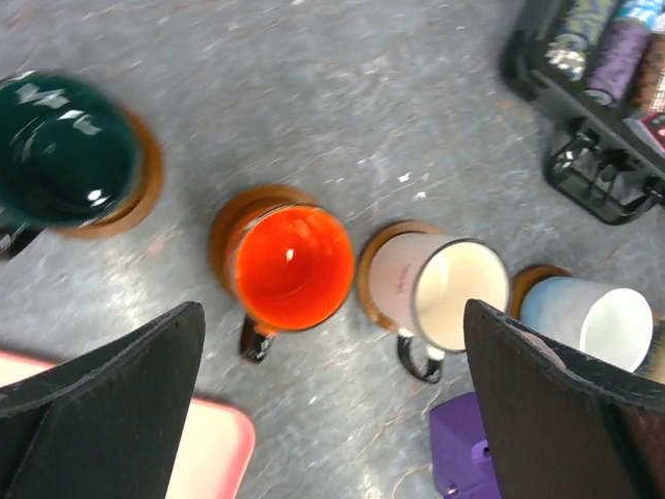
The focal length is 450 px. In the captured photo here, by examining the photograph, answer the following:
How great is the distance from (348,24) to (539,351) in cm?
37.1

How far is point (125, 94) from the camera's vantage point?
34.6 centimetres

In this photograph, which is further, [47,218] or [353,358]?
[353,358]

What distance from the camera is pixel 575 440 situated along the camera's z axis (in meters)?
0.078

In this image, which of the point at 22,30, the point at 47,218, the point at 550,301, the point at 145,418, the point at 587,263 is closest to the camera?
the point at 145,418

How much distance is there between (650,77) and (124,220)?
49.3 cm

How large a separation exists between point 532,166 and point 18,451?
19.58 inches

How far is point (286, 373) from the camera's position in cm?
41.3

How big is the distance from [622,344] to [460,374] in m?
0.158

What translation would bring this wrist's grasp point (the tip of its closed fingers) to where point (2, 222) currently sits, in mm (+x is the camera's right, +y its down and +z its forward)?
(-191, -34, 110)

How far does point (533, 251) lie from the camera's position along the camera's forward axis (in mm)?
486

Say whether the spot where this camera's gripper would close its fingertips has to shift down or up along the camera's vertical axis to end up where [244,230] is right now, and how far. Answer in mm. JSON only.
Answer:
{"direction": "up", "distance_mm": 32}

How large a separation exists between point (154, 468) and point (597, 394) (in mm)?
98

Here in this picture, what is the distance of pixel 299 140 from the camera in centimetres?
39.3

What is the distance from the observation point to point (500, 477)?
0.116 metres

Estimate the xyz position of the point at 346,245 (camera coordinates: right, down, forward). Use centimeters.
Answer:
(1.0, -0.3, 31.3)

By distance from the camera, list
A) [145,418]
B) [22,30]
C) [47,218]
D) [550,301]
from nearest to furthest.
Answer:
[145,418] < [47,218] < [22,30] < [550,301]

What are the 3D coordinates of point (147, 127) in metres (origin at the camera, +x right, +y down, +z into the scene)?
(-0.146, -0.096, 0.353)

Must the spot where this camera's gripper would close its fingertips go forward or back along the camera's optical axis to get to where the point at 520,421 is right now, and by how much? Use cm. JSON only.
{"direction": "back", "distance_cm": 4.7}

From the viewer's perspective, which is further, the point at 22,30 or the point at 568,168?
the point at 568,168

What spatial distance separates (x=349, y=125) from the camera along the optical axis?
40.5 cm

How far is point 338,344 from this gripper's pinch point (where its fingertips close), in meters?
0.286

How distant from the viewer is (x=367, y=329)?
0.434 metres

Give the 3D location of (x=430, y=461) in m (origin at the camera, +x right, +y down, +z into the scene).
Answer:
(0.105, 0.226, 0.475)

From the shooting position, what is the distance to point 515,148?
18.26 inches

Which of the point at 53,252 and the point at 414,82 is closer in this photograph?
the point at 53,252

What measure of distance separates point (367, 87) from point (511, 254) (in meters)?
0.231
